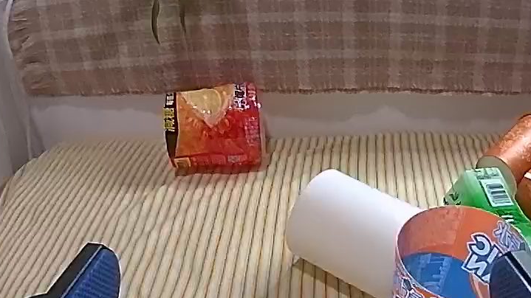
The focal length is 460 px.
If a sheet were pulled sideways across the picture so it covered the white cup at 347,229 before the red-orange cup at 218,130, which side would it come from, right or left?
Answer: right
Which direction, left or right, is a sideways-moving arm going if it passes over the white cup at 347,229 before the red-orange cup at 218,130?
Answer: left
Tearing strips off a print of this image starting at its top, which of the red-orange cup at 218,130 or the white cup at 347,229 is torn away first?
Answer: the red-orange cup
